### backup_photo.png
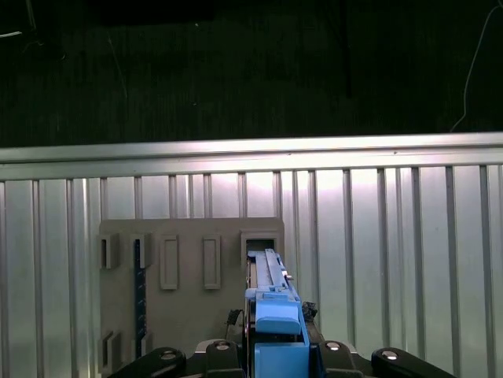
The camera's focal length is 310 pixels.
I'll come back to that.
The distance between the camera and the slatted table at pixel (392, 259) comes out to 352 millimetres.
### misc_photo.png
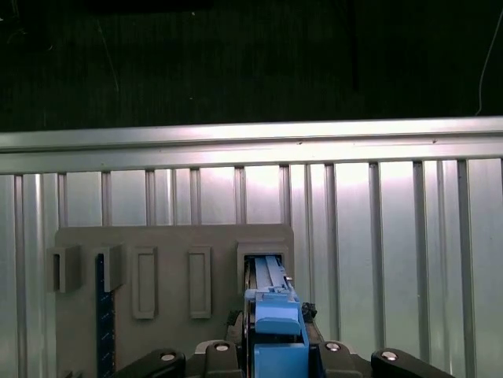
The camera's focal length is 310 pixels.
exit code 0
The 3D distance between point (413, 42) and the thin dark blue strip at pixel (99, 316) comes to 1255 millimetres.
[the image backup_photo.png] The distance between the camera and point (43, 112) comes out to 1190 millimetres.
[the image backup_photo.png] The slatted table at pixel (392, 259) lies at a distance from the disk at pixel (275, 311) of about 276 millimetres.
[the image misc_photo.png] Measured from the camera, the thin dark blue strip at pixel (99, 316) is 245 millimetres away.
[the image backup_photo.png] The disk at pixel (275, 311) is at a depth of 123 millimetres.
